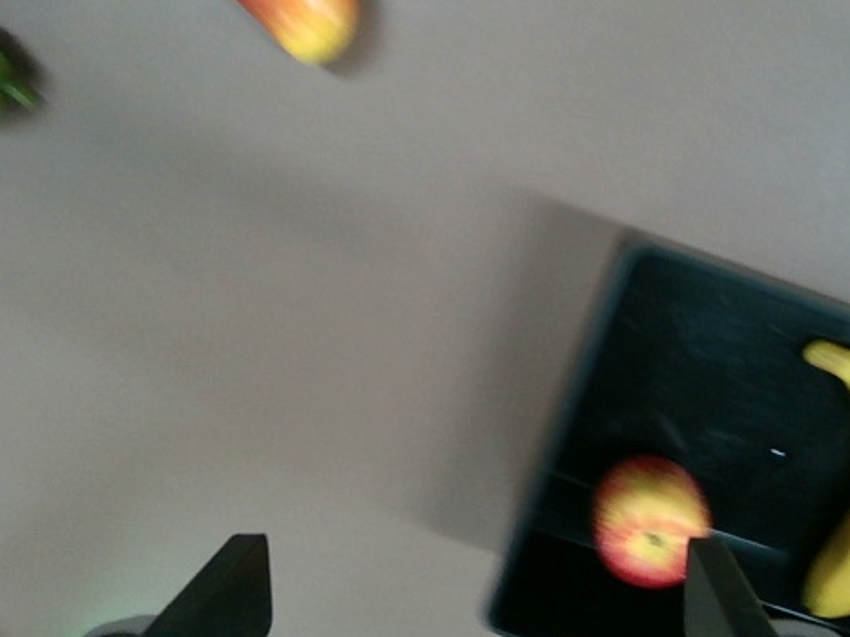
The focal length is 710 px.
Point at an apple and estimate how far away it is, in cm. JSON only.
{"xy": [652, 508], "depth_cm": 41.8}
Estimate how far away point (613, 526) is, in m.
0.423
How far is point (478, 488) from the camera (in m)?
0.494
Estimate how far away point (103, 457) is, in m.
0.506
